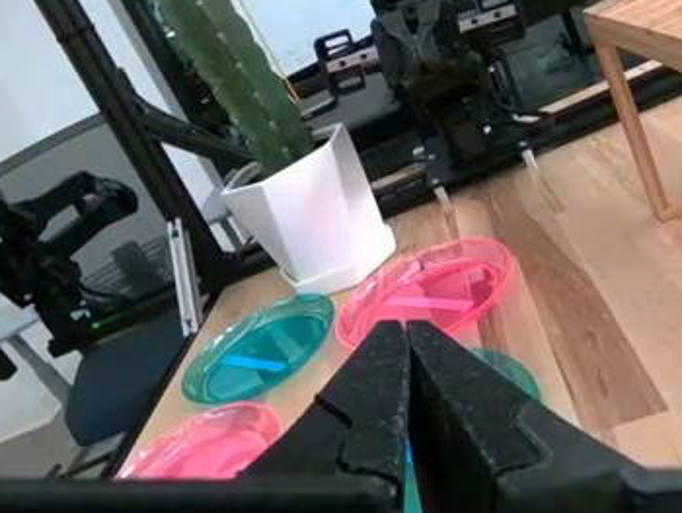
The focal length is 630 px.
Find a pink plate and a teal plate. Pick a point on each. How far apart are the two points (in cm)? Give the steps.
Pink plate: at (437, 285), depth ≈ 56.3 cm
Teal plate: at (260, 352), depth ≈ 59.9 cm
Gap across the image ≈ 17.6 cm
Depth gap = 59.9 − 56.3 = 3.6 cm
Distance = √(gap across the image² + depth gap²) = √(17.6² + 3.6²) = 18.0 cm
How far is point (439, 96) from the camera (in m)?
0.727
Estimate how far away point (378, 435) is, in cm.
6.5
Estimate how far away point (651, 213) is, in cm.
50.2
